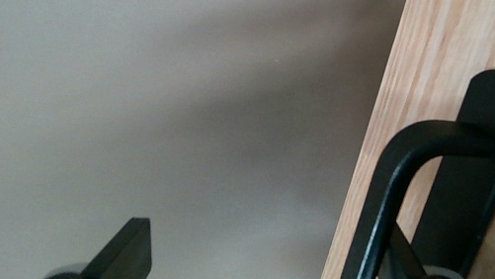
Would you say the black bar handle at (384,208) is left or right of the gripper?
Right.
